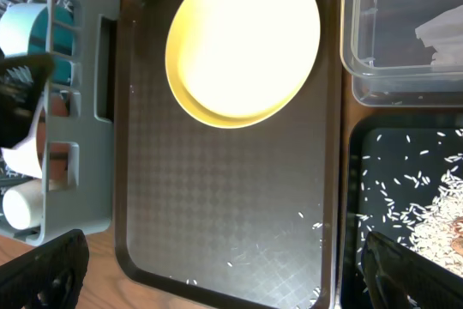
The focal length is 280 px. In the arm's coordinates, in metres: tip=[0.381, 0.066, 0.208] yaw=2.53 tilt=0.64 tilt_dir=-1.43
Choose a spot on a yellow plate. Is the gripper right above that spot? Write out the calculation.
Yellow plate: at (243, 42)
Going straight down, the gripper lands at: (316, 191)
Offset right in the image ≈ -0.079 m
Offset up in the image ≈ 0.167 m
Image right, in the arm's axes = (cos(yaw), sin(yaw)) = (cos(2.53), sin(2.53)) = (-0.819, 0.574)
Image up, in the arm's axes = (-sin(yaw), cos(yaw)) = (-0.574, -0.819)
Move = offset right * image right + offset up * image up = -0.079 * (-0.819, 0.574) + 0.167 * (-0.574, -0.819) = (-0.031, -0.182) m
Target = tip + move = (0.381, 0.066) + (-0.031, -0.182) = (0.350, -0.116) m
Length of the move = sqrt((-0.031)^2 + (-0.182)^2) = 0.185 m
Lined up (within 0.02 m)? 0.185 >= 0.02, so no
